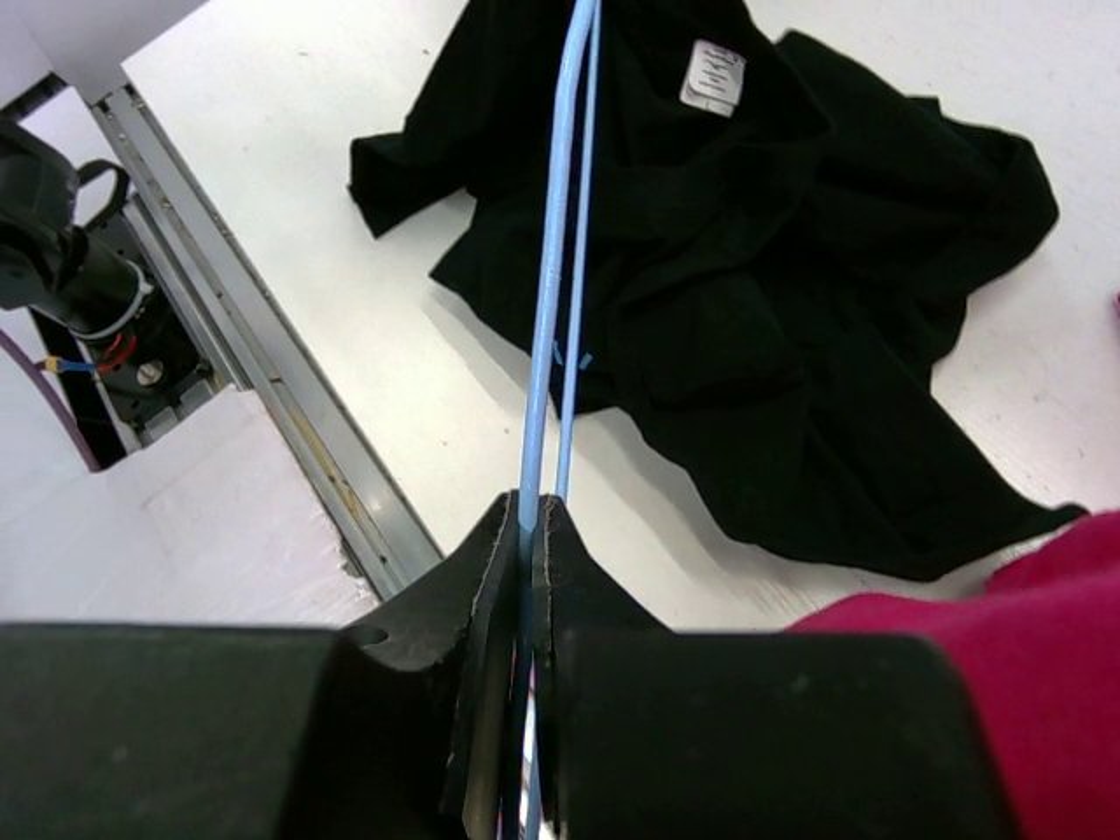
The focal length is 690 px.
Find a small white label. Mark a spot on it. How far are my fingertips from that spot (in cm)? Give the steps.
Where the fingertips would meet: pixel (531, 506), depth ~ 14.9 cm
Small white label: pixel (709, 74), depth ~ 35.3 cm
Ahead = object depth - fingertip depth = 35.3 - 14.9 = 20.4 cm
Right of the fingertips ~ 8.4 cm
Down from the fingertips ~ -20.1 cm
Total distance = sqrt(ahead**2 + right**2 + down**2) = sqrt(20.4**2 + 8.4**2 + (-20.1)**2) = 29.8 cm
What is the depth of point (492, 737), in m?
0.060
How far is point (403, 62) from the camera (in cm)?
54.5
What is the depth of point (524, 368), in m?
0.411
